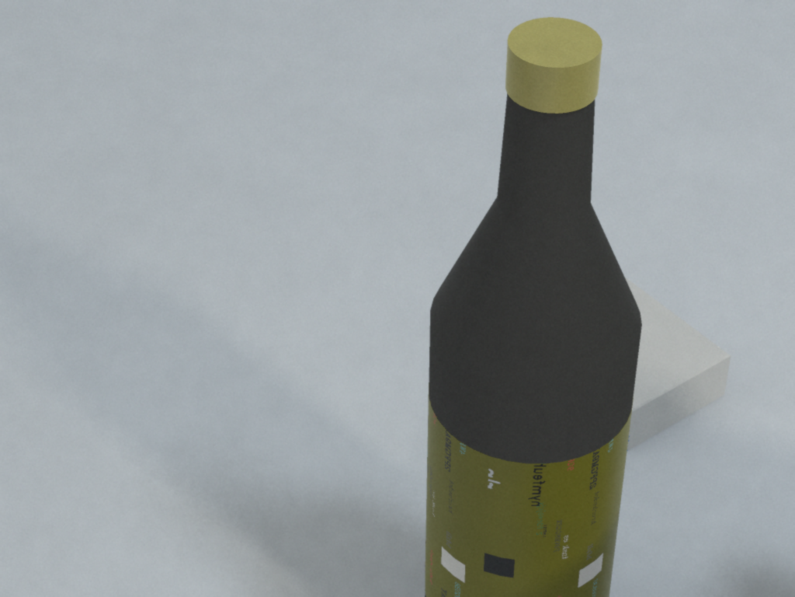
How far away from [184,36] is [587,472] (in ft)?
1.901

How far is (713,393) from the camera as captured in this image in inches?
33.99

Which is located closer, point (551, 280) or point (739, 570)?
point (551, 280)

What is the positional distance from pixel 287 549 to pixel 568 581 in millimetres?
168

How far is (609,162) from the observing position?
1022mm

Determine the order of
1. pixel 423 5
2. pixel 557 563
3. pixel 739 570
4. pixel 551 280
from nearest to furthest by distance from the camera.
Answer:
pixel 551 280 < pixel 557 563 < pixel 739 570 < pixel 423 5

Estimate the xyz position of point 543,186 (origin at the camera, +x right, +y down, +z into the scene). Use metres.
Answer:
(0.048, -0.036, 0.575)

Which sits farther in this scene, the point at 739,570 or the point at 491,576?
the point at 739,570

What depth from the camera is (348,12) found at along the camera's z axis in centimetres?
115.0

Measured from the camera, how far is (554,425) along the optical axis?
614mm

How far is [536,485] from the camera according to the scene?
2.074 feet

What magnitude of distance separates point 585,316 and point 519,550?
4.17 inches

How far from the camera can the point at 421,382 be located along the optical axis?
87.8cm

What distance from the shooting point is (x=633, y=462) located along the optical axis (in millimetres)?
836

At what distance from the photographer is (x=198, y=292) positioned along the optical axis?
3.054 ft

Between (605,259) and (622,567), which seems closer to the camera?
(605,259)

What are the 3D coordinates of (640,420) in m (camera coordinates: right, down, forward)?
(0.115, 0.058, 0.832)

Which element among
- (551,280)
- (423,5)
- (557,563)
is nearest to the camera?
(551,280)

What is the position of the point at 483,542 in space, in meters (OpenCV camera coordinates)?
(0.032, 0.091, 0.658)

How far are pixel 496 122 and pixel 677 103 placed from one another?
0.113m

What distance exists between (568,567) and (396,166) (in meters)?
0.400

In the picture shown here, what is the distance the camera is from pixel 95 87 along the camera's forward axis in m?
1.081

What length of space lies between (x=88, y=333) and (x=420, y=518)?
0.697 ft
